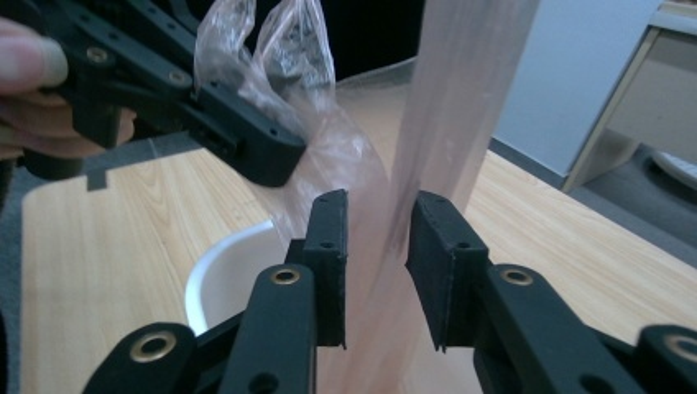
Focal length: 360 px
is the spot at pixel [577, 92] more distant from the lens than the spot at pixel [214, 293] Answer: Yes.
If you measured from the camera, how much farther would the spot at pixel [106, 320] be than the spot at pixel [446, 330]? Answer in a sentence. Answer: From the camera, the spot at pixel [106, 320] is more distant than the spot at pixel [446, 330] by 22.4 cm.
Checking: how far is the spot at pixel [528, 68] from my camera right now? Answer in a sentence. Answer: The image puts the spot at pixel [528, 68] at a depth of 144.7 cm.
Please report the distance between the lens and the spot at pixel [620, 125]. Answer in a sentence. Answer: The spot at pixel [620, 125] sits 128.9 cm from the camera.
how far is it the spot at pixel [528, 68] to the spot at pixel [214, 293]
Answer in a sentence. Answer: distance from the spot at pixel [528, 68] to the spot at pixel [214, 293] is roughly 162.2 cm
